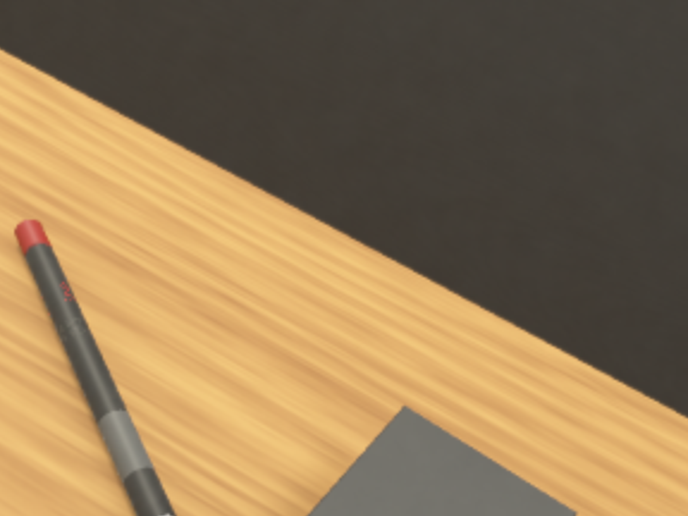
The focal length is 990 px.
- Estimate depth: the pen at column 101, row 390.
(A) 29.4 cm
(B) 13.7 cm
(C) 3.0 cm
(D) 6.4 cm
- A
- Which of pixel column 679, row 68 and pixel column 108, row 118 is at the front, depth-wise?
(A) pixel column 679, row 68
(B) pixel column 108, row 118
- B
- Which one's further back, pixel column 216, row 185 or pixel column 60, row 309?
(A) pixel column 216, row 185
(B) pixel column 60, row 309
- A
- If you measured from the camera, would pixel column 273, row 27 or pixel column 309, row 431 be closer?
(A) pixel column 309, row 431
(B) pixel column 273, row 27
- A
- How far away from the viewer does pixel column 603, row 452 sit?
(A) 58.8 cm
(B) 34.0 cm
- B
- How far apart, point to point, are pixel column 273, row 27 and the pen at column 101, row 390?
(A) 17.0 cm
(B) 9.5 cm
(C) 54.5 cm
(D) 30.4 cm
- C
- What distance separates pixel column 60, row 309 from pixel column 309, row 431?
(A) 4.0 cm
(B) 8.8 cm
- B
